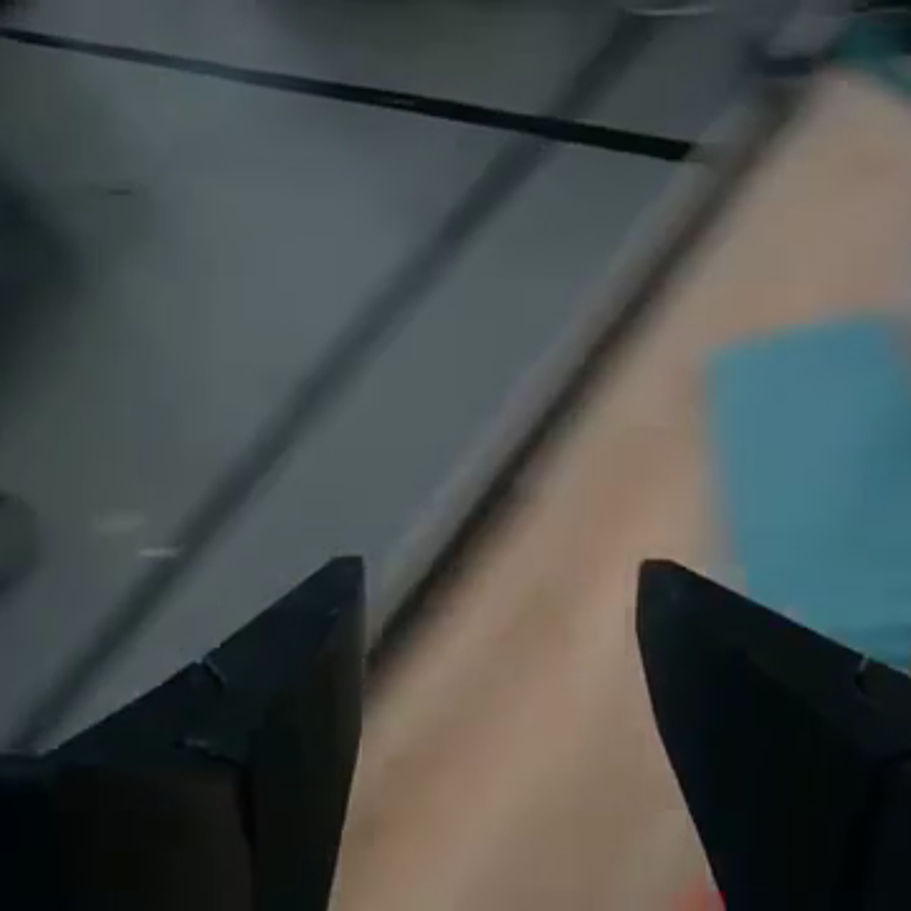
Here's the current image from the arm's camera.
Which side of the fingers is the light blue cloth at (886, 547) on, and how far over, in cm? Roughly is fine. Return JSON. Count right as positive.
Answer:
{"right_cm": 24}
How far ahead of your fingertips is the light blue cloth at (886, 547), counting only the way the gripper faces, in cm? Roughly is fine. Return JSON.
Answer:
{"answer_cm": 31}
